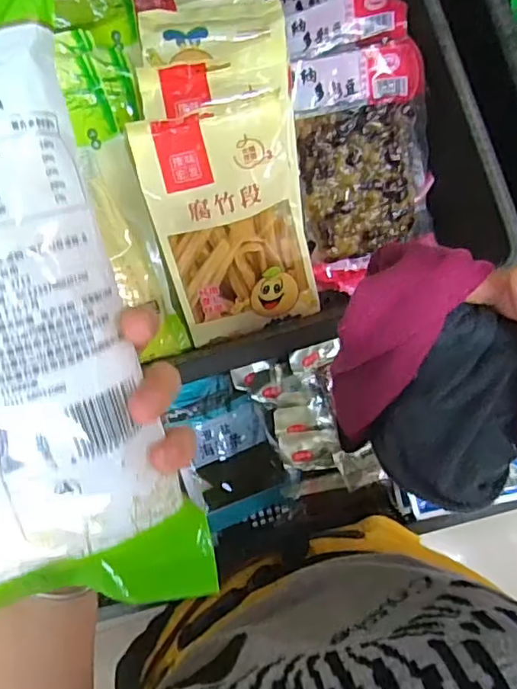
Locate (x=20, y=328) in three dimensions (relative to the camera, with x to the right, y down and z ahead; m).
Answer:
(-0.081, -0.005, 0.194)

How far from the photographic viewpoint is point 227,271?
491 millimetres

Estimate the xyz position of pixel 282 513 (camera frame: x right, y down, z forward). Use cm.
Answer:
(3.0, 21.5, 75.0)

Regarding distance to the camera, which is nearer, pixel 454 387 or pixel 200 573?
pixel 200 573

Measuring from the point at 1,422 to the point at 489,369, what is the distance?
8.62 inches

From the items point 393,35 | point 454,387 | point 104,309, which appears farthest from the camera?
point 393,35

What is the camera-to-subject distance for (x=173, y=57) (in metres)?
0.461

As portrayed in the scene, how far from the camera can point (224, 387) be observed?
2.360 feet

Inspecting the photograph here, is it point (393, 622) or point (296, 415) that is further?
point (296, 415)

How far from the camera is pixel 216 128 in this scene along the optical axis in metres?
0.436

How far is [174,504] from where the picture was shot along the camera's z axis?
0.778 ft

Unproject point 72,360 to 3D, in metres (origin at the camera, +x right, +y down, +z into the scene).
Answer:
(-0.066, 0.006, 0.203)

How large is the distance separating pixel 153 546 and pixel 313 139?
39.2cm

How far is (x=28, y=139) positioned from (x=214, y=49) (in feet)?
1.061

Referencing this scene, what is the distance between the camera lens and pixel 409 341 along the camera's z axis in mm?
283

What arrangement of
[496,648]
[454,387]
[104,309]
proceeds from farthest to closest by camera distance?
[454,387] > [496,648] > [104,309]

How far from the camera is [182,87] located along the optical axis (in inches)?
17.87

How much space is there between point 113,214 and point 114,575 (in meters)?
0.338

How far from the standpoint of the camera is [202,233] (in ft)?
1.530

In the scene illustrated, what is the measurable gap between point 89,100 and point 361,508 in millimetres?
536

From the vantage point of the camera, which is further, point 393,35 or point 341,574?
point 393,35

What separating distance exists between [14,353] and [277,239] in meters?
0.325

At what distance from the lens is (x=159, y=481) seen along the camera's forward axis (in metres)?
0.233
